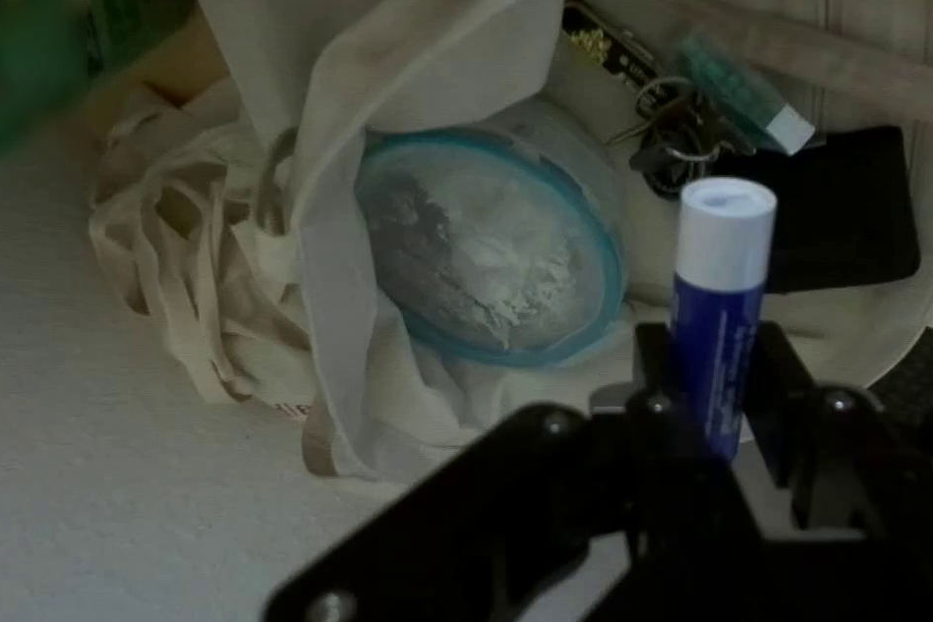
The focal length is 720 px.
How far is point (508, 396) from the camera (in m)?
0.437
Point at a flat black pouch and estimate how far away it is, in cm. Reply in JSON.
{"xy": [849, 216], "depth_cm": 36.7}
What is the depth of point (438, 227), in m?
0.381
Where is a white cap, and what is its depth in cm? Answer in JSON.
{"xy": [726, 240], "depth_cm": 13.8}
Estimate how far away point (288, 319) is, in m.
0.460
